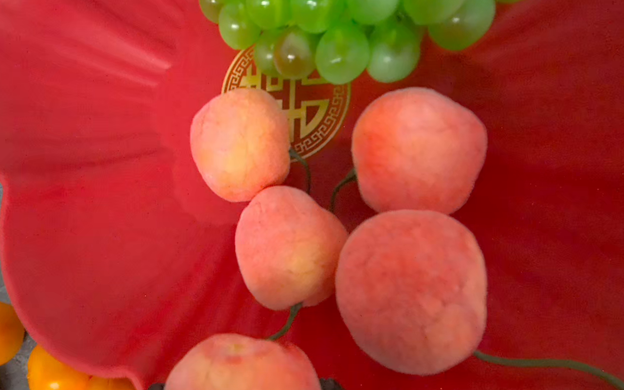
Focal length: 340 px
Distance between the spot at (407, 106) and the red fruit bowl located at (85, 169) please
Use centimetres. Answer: 13.3 centimetres.
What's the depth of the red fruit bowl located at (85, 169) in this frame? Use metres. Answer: 0.135 metres.
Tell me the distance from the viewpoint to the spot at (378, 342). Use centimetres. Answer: 9.5 centimetres.
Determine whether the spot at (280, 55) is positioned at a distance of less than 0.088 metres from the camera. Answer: Nope.
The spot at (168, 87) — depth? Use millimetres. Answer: 163 millimetres.
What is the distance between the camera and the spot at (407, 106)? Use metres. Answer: 0.113 metres.
